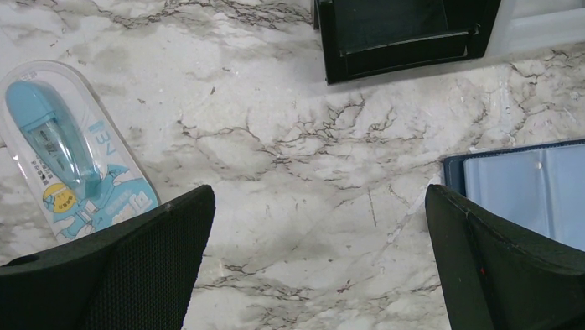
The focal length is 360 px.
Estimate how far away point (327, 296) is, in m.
0.291
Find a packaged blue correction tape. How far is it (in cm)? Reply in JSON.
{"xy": [90, 188], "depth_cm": 27.2}
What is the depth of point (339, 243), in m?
0.292
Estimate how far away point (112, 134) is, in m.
0.278
